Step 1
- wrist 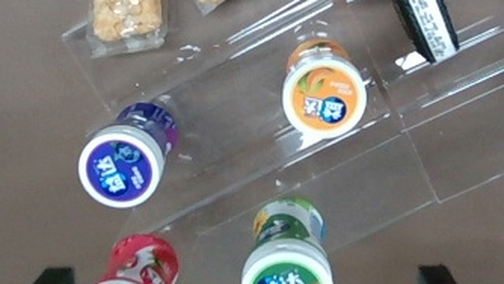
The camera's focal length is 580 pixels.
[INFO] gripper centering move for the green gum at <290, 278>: 0.01 metres right and 0.09 metres down.
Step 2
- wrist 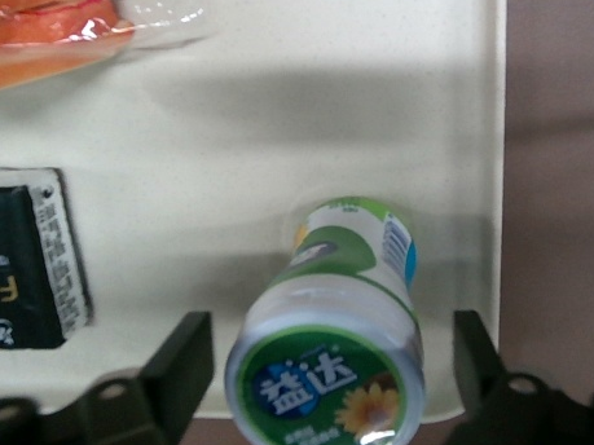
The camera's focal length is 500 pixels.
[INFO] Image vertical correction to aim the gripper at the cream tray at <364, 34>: Up.
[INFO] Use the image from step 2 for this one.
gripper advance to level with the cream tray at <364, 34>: 0.04 metres.
